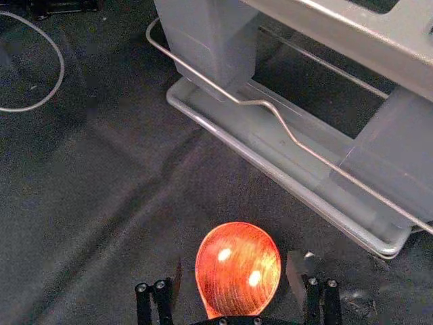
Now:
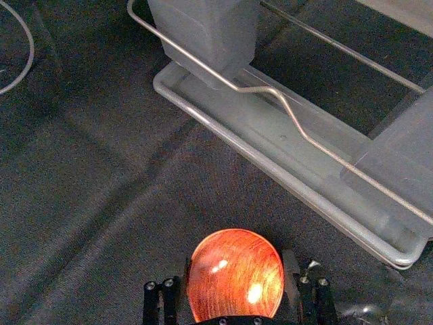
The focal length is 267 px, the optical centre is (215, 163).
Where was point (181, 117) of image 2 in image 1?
[191, 126]
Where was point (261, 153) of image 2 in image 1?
[262, 156]
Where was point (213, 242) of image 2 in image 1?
[219, 234]
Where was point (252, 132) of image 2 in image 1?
[254, 138]
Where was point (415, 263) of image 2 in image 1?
[399, 252]
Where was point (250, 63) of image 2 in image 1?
[253, 79]
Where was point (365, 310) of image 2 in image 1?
[355, 295]
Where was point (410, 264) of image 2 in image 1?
[394, 254]
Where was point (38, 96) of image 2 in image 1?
[66, 108]
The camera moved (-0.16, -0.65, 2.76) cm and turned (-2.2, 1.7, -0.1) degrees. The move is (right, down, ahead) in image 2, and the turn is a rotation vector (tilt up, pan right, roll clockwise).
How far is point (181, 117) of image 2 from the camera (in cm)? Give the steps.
Same point in image 1: (191, 126)
Lens distortion: small
Without the rotation = (191, 126) rotated by (2.2, -1.7, 0.1) degrees = (183, 115)
Shift in x = 183 − 181 = 2 px, too small to triangulate
Depth by eye ≈ 23.9 cm
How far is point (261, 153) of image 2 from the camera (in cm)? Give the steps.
Same point in image 1: (262, 156)
Lens distortion: small
Without the rotation = (262, 156) rotated by (2.2, -1.7, 0.1) degrees = (254, 146)
Shift in x = 254 − 261 = -7 px, too small to triangulate
Depth by eye ≈ 20.6 cm
